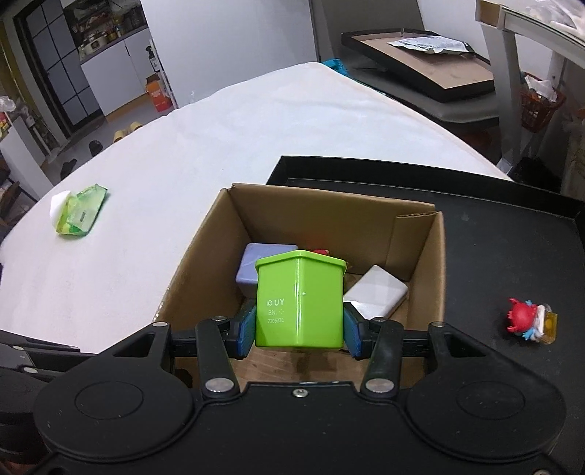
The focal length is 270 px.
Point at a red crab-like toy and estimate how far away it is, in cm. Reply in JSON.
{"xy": [527, 320], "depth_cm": 16.4}
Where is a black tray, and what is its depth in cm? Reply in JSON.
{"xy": [494, 256], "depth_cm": 22.6}
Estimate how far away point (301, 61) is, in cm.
140.7
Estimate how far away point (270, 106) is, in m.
0.474
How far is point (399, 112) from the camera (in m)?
0.395
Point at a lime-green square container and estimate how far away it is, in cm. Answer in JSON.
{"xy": [300, 303], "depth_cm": 11.5}
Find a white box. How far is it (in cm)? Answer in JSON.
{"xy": [377, 292], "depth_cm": 19.7}
